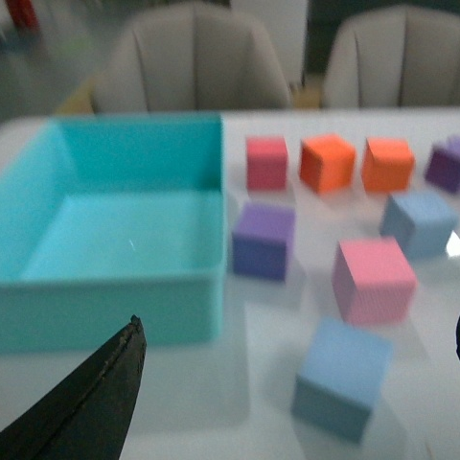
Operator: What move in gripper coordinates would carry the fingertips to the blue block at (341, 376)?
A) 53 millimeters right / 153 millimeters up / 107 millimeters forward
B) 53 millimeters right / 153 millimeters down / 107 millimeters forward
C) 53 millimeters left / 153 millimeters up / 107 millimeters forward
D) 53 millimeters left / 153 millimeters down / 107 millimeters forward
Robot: B
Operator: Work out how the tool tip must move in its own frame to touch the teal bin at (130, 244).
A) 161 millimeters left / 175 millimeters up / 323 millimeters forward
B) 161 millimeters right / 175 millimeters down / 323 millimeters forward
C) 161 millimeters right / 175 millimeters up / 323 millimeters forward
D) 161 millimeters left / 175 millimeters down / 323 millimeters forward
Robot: D
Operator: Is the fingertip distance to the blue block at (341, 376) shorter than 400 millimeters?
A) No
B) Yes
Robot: B
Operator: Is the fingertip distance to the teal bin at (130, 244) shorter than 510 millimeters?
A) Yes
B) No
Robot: A
